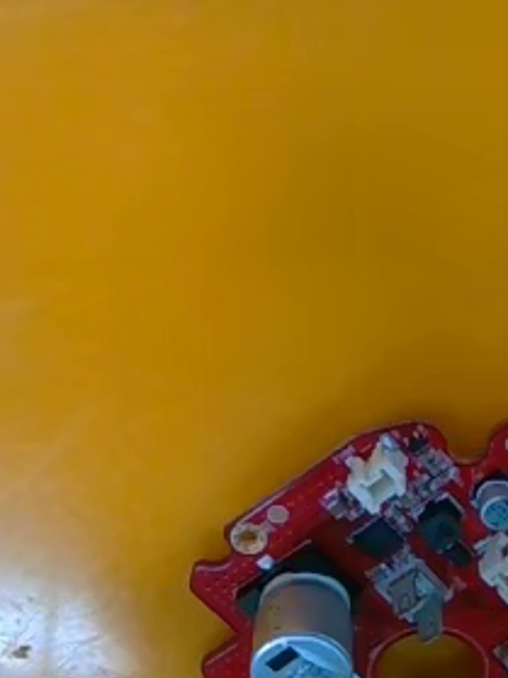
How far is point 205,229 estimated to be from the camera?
0.150 m

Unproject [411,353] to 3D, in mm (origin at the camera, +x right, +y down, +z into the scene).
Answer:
(26, 2, 158)

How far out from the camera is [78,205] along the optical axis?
0.148 m

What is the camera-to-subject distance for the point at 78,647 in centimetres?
17.6

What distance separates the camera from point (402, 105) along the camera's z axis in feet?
0.472

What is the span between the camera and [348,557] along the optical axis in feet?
0.529

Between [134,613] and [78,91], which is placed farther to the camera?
[134,613]

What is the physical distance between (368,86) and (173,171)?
32 mm

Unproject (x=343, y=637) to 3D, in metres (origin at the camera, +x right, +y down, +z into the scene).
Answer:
(0.014, 0.046, 0.153)

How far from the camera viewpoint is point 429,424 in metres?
0.150

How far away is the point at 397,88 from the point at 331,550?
7.6cm

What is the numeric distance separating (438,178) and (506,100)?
16mm

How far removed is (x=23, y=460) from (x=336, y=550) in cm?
5.4

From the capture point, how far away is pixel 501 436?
0.492 ft

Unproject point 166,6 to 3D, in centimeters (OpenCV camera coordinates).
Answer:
(-1.3, -4.9, 13.8)

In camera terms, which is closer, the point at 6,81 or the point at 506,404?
the point at 6,81

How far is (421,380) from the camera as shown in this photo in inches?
6.31

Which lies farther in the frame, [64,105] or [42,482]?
[42,482]

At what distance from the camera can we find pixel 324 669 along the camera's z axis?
151 mm

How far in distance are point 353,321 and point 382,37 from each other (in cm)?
4.6

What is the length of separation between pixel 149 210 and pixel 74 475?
0.154 feet
